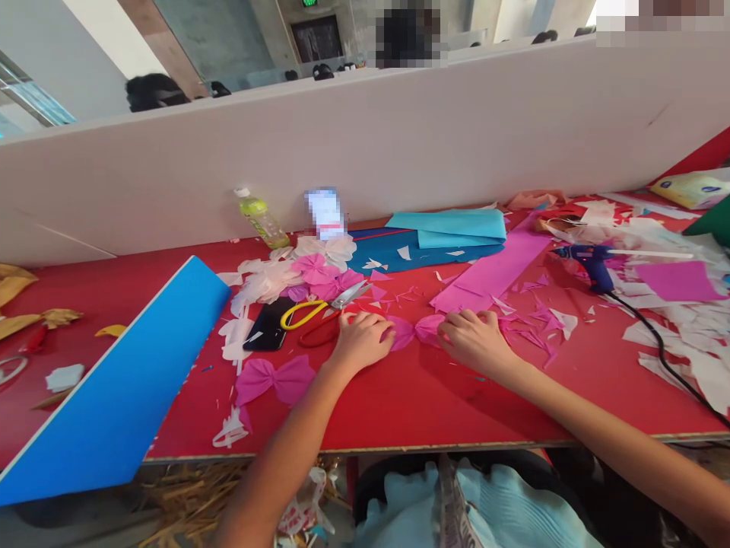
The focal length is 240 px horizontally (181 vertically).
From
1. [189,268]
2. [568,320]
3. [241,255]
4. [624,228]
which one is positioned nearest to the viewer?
[568,320]

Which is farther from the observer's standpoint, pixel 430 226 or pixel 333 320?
pixel 430 226

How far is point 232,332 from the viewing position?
46.7 centimetres

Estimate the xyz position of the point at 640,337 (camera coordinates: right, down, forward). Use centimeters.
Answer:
(41.7, 12.8, 35.4)

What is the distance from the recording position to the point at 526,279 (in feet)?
1.522

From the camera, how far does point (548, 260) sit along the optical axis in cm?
50.0

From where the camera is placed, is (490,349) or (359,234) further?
(359,234)

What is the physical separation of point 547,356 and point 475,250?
304 millimetres

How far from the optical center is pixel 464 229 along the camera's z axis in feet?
1.875

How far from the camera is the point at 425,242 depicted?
22.72 inches

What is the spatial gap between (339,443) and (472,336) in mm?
247

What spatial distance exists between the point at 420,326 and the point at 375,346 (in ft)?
0.326

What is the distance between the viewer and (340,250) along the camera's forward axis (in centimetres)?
58.7

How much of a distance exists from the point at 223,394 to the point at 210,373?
58mm

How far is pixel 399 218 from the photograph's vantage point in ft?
2.093

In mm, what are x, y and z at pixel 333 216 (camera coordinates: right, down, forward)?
(-76, -188, 592)

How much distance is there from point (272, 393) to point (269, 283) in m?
0.264

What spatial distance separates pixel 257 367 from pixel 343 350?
0.174m

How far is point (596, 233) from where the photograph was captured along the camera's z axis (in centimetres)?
50.1

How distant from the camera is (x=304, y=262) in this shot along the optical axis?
55.4cm

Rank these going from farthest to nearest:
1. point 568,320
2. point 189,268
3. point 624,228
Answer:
1. point 624,228
2. point 189,268
3. point 568,320

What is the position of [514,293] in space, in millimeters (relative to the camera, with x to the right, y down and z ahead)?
(280, 48, 442)

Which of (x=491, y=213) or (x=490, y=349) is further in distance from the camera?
(x=491, y=213)
